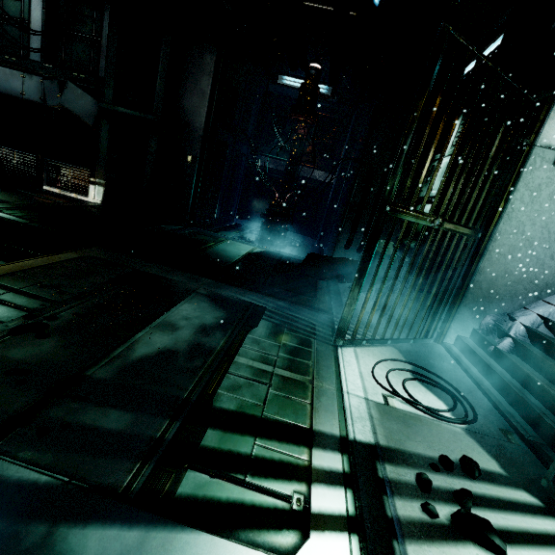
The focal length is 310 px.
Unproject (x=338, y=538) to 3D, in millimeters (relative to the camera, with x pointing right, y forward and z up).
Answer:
(280, 1398, -1189)

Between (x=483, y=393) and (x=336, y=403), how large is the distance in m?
1.81

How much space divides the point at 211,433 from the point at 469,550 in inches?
55.9

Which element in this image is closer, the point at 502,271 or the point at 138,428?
the point at 138,428

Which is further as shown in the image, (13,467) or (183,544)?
(13,467)

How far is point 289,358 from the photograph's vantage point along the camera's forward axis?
9.24ft

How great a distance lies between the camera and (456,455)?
7.04 ft

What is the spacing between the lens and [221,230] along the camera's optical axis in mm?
9285

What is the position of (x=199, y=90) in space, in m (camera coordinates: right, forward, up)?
(-1.77, 7.07, 4.29)

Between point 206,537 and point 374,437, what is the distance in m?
1.27

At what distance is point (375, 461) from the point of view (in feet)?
6.24

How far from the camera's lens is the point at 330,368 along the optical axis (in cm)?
284

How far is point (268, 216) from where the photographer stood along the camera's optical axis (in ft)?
28.4

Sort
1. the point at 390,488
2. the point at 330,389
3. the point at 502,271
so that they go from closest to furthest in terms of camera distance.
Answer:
the point at 390,488 < the point at 330,389 < the point at 502,271

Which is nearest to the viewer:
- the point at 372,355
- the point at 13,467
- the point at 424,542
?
the point at 13,467

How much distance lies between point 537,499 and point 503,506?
0.33m

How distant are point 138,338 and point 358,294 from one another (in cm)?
209

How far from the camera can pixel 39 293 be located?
2.78 meters

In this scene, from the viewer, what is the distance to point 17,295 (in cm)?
266

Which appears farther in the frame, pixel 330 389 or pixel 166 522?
pixel 330 389

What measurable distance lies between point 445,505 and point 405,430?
1.85 ft

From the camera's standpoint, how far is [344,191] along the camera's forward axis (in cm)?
1052

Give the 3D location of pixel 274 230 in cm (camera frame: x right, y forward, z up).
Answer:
(-9, 853, 130)
